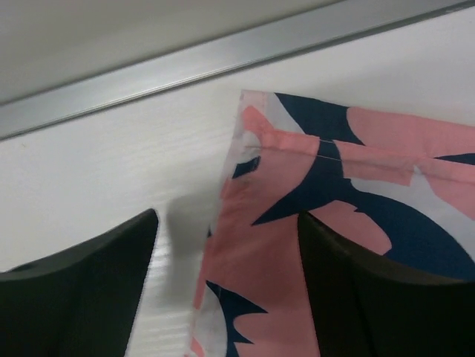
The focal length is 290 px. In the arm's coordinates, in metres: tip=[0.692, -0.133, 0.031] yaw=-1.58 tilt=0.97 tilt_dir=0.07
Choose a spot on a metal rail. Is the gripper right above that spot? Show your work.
Metal rail: pixel (223, 59)
Spot straight below the gripper: (227, 213)
Error right in the picture ≈ -0.005 m
Error up in the picture ≈ 0.086 m
Picture right, in the arm's axes = (cos(yaw), sin(yaw)) = (cos(-1.58), sin(-1.58)) = (-0.009, -1.000)
Picture up, in the arm's axes = (-sin(yaw), cos(yaw)) = (1.000, -0.009)
Move = error right · picture right + error up · picture up = -0.005 · (-0.009, -1.000) + 0.086 · (1.000, -0.009) = (0.086, 0.004) m
Target = tip + move = (0.692, -0.133) + (0.086, 0.004) = (0.778, -0.129) m
Distance to move = √(0.086² + 0.004²) = 0.086 m
Lined up (within 0.02 m)? 0.086 ≥ 0.02, so no
